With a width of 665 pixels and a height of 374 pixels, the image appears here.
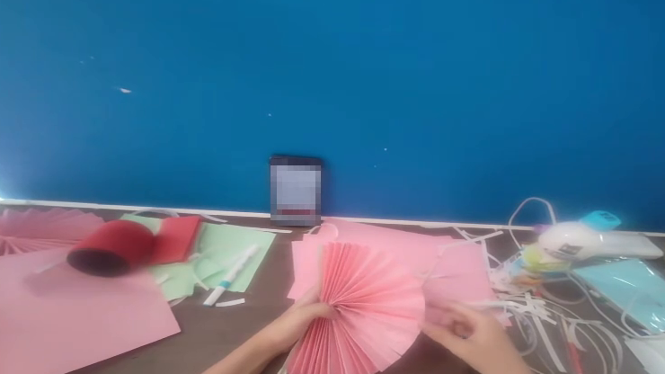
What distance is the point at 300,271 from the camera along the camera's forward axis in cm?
41.5

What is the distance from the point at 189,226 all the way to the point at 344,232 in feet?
0.83

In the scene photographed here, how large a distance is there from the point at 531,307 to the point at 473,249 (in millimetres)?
151

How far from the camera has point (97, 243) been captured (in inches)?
14.49

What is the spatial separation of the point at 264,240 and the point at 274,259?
4.8 cm

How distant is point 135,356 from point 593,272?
70.3 cm

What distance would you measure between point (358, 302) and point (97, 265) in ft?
1.09

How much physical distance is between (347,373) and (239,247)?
0.28 meters

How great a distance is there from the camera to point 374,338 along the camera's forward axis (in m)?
0.28

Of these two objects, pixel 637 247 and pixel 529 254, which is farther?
pixel 637 247

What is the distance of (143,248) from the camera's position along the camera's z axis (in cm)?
40.2

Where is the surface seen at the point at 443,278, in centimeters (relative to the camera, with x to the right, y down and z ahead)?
(17.9, 19.3, 41.9)

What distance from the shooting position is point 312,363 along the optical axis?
261mm

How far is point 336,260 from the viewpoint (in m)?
0.34

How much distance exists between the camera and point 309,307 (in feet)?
0.93

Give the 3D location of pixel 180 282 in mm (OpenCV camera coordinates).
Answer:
(-206, 170, 369)

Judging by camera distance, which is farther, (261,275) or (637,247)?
(637,247)

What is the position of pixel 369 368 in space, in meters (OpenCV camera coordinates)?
(0.037, 0.248, 0.248)

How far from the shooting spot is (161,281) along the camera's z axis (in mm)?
366

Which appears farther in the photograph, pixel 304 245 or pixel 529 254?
pixel 304 245

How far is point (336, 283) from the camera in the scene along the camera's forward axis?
1.047 feet
